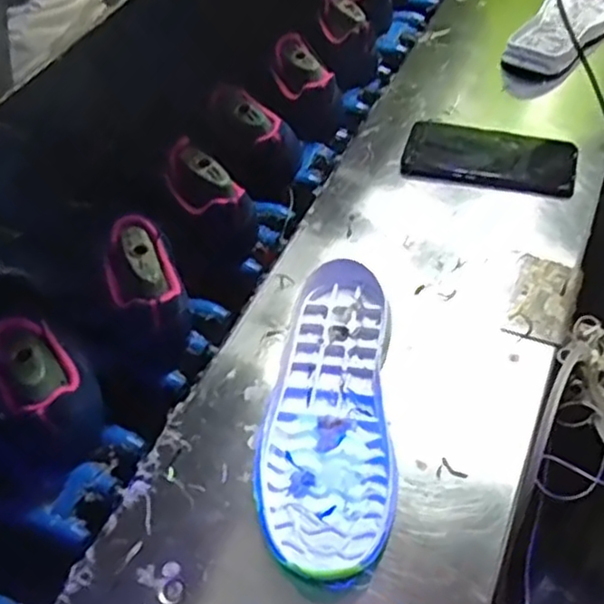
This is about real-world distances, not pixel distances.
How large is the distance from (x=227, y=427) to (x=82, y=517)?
0.122 meters

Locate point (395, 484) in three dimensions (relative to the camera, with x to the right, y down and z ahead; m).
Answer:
(0.060, 0.118, 0.451)

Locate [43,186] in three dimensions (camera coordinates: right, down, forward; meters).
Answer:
(-0.302, -0.135, 0.833)

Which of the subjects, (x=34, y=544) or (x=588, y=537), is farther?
(x=588, y=537)

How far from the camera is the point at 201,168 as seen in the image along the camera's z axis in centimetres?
62.1

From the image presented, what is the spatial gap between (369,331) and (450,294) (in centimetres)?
8.2

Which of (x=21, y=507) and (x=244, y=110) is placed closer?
(x=21, y=507)

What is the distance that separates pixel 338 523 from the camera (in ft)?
1.435

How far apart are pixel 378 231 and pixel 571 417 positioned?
8.70 inches

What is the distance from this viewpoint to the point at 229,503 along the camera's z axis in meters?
0.461

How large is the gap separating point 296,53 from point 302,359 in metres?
0.372

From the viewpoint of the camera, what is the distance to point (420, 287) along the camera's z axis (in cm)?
57.1

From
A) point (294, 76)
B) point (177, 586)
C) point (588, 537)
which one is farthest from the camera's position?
point (588, 537)

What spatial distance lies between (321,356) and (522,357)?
0.150 m

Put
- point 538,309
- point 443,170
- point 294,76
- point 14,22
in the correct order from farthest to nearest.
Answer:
1. point 14,22
2. point 294,76
3. point 443,170
4. point 538,309

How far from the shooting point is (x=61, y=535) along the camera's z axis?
1.625 ft

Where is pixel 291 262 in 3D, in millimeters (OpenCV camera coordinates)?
(-9, -34, 604)

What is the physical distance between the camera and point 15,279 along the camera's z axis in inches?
26.76

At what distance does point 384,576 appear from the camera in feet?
1.375

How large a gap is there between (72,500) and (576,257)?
0.437 m

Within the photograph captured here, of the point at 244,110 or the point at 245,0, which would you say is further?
the point at 245,0

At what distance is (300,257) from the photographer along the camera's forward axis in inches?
23.91

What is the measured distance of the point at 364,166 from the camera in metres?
0.682
